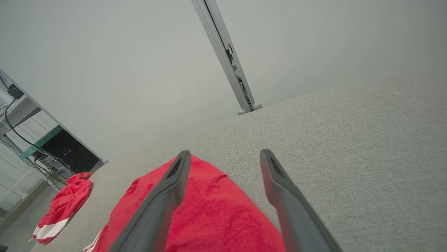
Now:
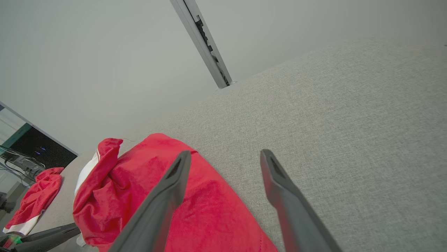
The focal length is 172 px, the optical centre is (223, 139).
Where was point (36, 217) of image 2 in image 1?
[66, 219]
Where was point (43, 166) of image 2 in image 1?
[68, 167]
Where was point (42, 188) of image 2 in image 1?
[73, 192]
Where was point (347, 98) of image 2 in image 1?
[376, 138]
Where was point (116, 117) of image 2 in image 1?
[142, 129]
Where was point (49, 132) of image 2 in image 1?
[80, 137]
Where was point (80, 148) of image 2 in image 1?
[107, 156]
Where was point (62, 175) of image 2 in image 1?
[91, 180]
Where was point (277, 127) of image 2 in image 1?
[305, 160]
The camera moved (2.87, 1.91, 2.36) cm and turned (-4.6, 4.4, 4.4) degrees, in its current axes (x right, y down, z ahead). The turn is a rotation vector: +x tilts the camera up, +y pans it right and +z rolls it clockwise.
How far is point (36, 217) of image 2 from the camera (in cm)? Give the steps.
Match in image 1: (66, 219)
Lens distortion: too large to triangulate
Depth ≈ 40.5 cm
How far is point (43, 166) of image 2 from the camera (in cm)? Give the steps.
Match in image 1: (68, 167)
Lens distortion: too large to triangulate
Depth ≈ 150.3 cm
